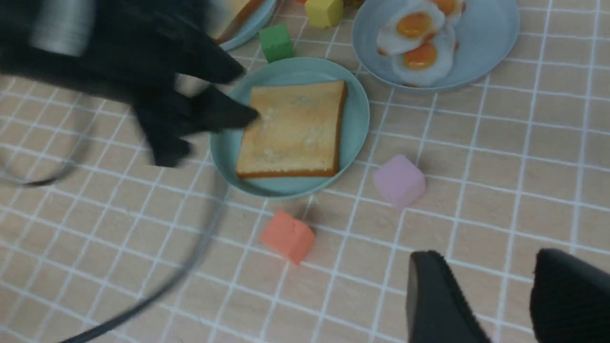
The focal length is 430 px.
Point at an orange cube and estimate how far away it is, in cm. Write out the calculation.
Location: (287, 236)
Edges: (267, 223), (309, 249)
Span in the image = √((309 − 267)² + (249 − 223)²) = 49 px
Physical span ≈ 4.8 cm
Distance from the camera = focal length × physical span / span in the image = 430 × 4.8 / 49 = 42.1 cm
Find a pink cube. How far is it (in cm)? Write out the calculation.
Location: (400, 181)
Edges: (384, 163), (414, 200)
Span in the image = √((414 − 384)² + (200 − 163)²) = 48 px
Physical span ≈ 4.6 cm
Distance from the camera = focal length × physical span / span in the image = 430 × 4.6 / 48 = 41.2 cm
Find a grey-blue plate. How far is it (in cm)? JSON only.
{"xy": [493, 47], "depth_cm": 48.1}
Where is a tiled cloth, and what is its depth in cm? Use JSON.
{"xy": [476, 143], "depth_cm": 43.6}
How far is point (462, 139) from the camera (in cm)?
44.3
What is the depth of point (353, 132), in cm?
47.0
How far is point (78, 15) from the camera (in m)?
0.23
